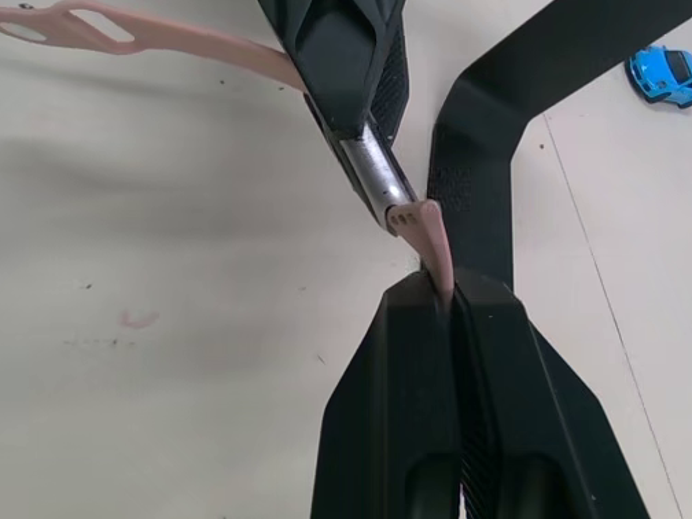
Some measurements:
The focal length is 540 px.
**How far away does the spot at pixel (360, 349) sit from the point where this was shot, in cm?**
7.6 cm

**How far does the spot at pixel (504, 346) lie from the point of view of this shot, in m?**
0.069 m

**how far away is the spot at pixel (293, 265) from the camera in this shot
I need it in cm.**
20.3 cm

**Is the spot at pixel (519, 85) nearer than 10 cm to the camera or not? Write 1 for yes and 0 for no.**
0

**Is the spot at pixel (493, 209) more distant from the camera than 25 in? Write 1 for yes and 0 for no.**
0

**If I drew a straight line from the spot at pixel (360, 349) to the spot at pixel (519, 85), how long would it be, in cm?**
21.9 cm

